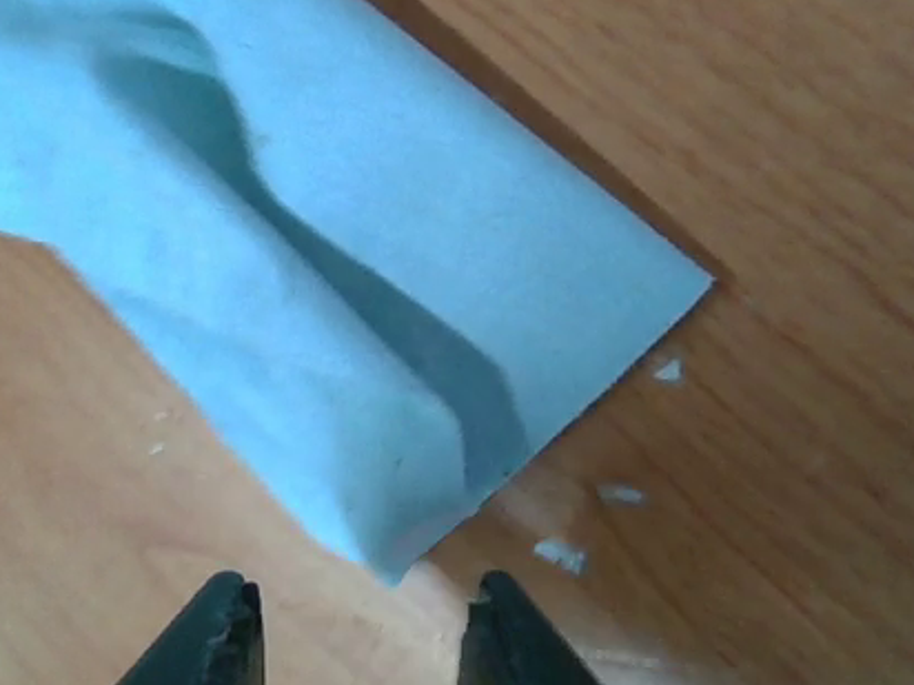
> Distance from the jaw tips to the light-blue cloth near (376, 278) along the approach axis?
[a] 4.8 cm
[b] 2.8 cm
[b] 2.8 cm
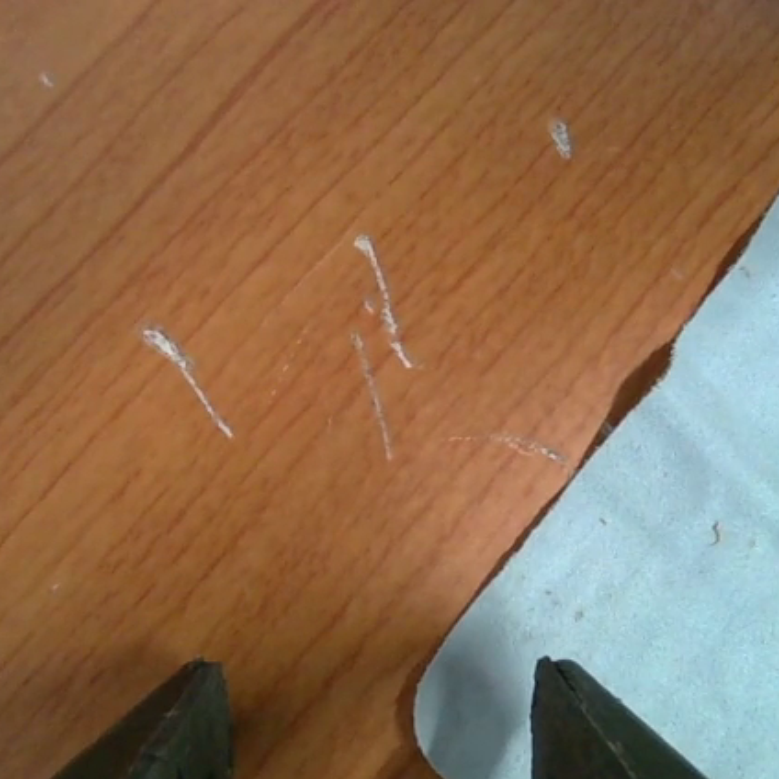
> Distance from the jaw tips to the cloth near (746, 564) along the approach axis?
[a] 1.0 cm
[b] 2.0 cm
[b] 2.0 cm
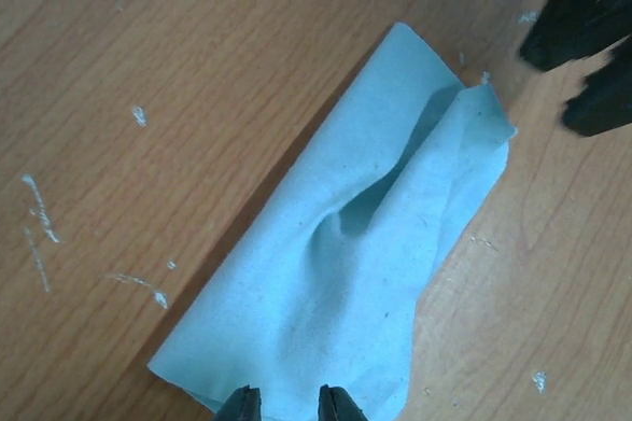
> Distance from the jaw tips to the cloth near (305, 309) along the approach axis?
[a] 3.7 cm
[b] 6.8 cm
[a] 3.7 cm
